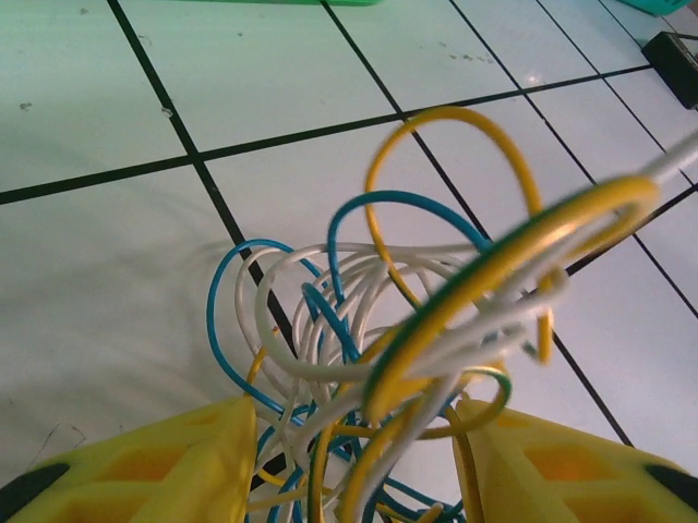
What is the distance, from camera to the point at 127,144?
140 mm

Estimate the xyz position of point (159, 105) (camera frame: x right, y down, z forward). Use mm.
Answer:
(-66, -56, 152)

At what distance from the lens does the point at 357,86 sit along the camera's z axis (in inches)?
7.78

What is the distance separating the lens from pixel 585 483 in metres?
0.060

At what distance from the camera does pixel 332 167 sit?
6.70 inches

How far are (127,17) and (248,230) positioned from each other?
0.100 m

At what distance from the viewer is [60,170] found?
5.05 inches

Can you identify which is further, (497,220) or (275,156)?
(497,220)

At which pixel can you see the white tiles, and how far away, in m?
[109,274], 0.121 m

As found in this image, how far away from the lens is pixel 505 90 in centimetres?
24.7

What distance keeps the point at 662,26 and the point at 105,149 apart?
0.505 metres

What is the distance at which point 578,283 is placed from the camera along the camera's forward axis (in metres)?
0.196

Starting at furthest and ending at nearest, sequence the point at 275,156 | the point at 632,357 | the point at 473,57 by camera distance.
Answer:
the point at 473,57
the point at 632,357
the point at 275,156

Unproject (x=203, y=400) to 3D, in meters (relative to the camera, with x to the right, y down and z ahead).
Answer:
(-0.039, 0.037, 0.116)

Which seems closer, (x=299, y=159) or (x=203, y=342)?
(x=203, y=342)

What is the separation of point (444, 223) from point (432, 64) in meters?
0.103

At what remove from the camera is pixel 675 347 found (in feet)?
0.664

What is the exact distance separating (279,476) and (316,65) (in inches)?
6.54
